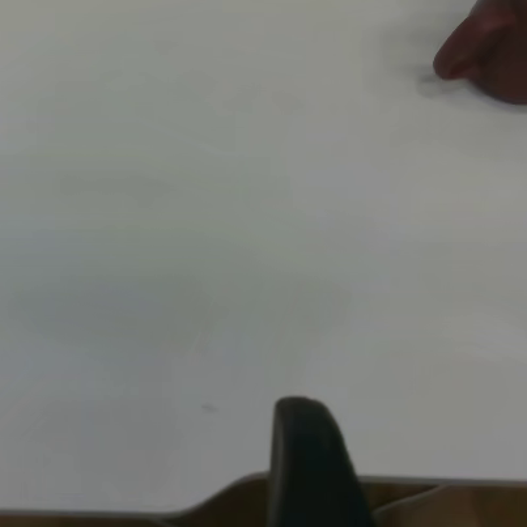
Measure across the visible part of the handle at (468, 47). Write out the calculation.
Physical size ≈ 6.0 cm
Edges: (445, 79), (497, 9)
Size in pixels = √((497 - 445)² + (79 - 9)²) = 87 px
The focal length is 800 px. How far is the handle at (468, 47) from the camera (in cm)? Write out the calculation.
Depth = focal length · physical size / size in pixels = 800 · 6.0 / 87 = 55.2 cm
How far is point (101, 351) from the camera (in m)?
0.491
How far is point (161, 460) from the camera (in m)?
0.465
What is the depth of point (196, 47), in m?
0.602
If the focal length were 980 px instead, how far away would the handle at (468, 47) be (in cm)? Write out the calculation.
Depth = focal length · physical size / size in pixels = 980 · 6.0 / 87 = 67.6 cm
